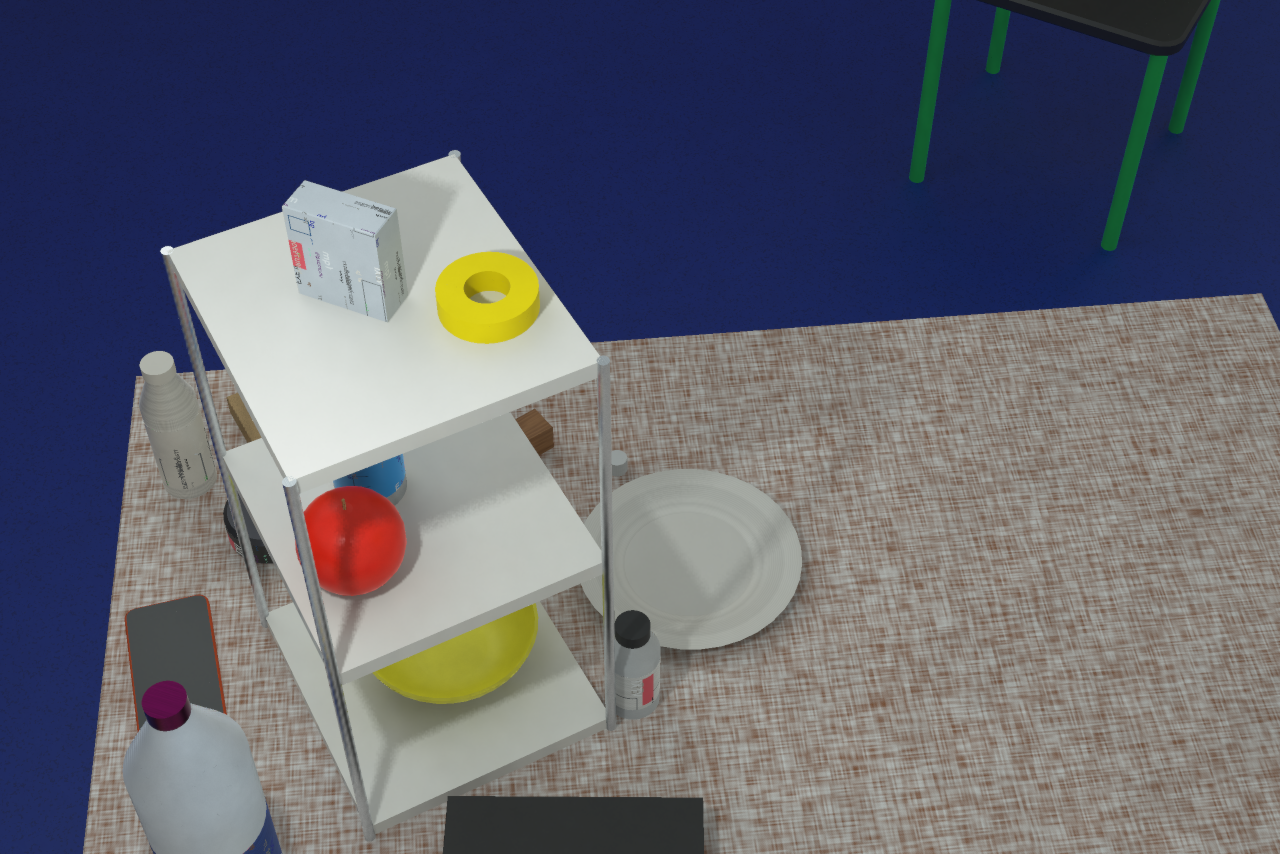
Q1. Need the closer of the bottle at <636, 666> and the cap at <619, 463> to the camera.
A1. bottle

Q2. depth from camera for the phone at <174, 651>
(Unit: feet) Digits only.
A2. 5.2

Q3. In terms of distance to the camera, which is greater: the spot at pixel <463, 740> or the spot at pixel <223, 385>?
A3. spot at pixel <223, 385>

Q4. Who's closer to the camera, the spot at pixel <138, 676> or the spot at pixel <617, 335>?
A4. spot at pixel <138, 676>

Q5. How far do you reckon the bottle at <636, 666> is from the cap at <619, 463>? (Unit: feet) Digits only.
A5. 0.9

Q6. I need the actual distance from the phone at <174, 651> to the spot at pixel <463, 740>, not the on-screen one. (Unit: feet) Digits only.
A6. 0.9

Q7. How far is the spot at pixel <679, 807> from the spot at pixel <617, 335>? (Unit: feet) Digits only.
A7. 5.7

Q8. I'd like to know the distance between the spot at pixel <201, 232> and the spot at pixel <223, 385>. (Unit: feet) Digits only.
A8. 5.1

